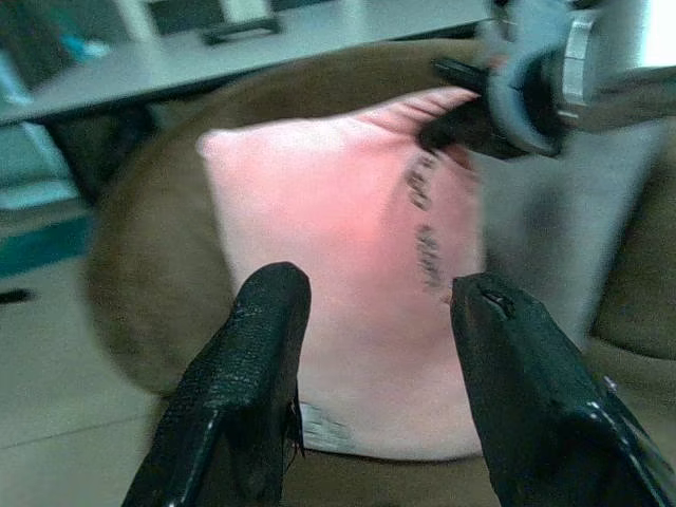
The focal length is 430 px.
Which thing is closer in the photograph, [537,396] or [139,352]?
[537,396]

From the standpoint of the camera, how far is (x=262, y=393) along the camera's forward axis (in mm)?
61

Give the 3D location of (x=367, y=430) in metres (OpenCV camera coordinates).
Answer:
(0.024, 0.189, 0.458)

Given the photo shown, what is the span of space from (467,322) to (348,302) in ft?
0.994

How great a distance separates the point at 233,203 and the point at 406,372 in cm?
23.4

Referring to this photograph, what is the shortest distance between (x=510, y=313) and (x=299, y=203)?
32.0 centimetres

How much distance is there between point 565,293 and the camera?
48.3 cm

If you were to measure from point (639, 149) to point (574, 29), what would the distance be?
0.229 m

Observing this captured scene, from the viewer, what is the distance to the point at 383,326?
1.316 feet

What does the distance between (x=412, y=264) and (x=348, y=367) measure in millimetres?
123

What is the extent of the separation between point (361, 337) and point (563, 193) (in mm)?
253

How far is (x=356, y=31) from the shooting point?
0.863 metres

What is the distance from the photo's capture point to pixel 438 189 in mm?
359

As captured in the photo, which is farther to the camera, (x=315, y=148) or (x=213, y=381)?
(x=315, y=148)

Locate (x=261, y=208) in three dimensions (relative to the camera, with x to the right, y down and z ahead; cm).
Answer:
(-7.6, -4.1, 39.2)

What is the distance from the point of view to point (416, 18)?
0.874 meters

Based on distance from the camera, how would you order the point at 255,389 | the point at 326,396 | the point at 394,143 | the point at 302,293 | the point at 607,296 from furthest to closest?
the point at 607,296, the point at 326,396, the point at 394,143, the point at 302,293, the point at 255,389

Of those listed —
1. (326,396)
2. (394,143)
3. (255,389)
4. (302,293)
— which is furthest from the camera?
(326,396)

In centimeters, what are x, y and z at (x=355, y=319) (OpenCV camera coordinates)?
(1.0, 6.1, 39.8)

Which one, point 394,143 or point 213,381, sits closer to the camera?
point 213,381

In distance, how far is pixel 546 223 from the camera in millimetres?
460

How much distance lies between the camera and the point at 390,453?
0.479 meters

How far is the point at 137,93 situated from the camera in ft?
2.640
